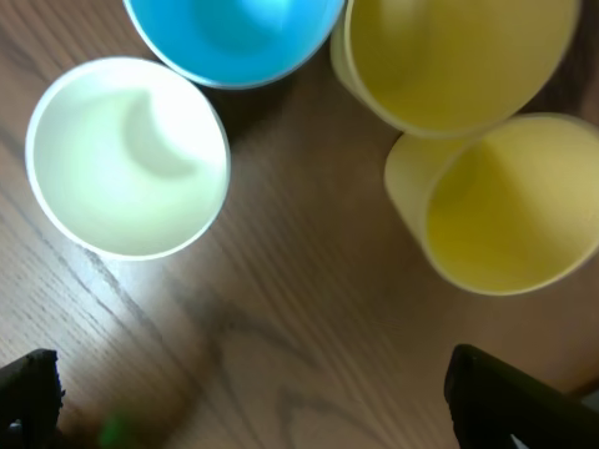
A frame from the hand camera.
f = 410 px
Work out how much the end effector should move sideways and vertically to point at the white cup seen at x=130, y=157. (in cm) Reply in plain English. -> 6.6 centimetres left and 0.4 centimetres up, roughly.
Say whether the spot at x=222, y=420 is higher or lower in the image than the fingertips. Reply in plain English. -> The spot at x=222, y=420 is lower in the image.
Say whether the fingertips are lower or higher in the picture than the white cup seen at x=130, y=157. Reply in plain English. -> The fingertips are lower in the picture.
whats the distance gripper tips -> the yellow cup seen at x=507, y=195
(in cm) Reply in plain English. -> Around 18.2 centimetres, I'd say.
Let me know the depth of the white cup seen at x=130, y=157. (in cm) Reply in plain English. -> Approximately 23.4 centimetres.
